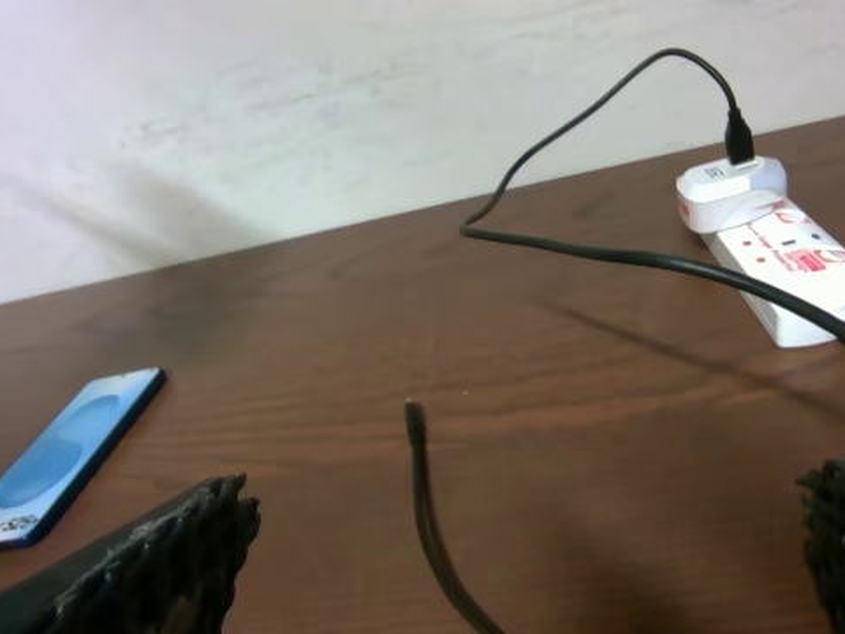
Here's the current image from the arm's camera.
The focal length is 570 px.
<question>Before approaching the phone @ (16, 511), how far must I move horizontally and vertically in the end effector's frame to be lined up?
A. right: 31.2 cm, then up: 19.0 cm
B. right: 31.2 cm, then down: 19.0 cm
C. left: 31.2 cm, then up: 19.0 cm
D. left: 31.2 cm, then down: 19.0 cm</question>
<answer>D</answer>
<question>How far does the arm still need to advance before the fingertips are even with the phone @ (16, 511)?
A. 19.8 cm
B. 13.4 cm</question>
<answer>A</answer>
